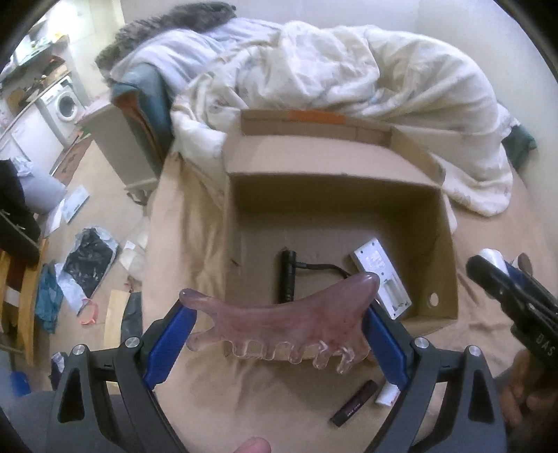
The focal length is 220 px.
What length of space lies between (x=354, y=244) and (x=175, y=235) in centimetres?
29.2

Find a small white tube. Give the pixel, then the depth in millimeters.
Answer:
(387, 393), 203 millimeters

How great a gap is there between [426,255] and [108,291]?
1118 mm

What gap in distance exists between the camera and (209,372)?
238 mm

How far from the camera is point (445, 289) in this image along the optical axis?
22.1 centimetres

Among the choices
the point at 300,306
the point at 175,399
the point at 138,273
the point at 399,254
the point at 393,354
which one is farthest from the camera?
the point at 138,273

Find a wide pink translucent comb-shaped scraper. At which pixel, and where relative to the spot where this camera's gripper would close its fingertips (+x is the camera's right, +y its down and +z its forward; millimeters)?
[279,320], offset (1, 5, -34)

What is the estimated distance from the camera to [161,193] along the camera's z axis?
15.44 inches

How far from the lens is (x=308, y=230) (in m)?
0.31

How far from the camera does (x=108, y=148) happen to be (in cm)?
62.0

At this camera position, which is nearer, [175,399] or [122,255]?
[175,399]

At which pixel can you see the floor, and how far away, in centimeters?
[104,181], 107.1 centimeters

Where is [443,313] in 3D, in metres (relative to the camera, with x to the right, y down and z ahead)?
(0.232, 0.107, 0.219)

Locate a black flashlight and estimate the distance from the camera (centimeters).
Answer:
(287,275), 28.1 centimeters

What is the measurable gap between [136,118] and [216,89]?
18.7 centimetres

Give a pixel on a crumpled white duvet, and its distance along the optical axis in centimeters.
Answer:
[348,87], 33.0 centimeters

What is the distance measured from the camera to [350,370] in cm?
24.2

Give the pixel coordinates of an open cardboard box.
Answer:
(243, 216)

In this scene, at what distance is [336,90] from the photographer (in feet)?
1.07

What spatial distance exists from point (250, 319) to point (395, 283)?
26.4cm

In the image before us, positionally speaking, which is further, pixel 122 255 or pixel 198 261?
pixel 122 255

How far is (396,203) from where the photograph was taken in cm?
28.5

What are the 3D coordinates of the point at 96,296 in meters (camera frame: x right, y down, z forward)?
(-0.847, 0.279, 0.716)
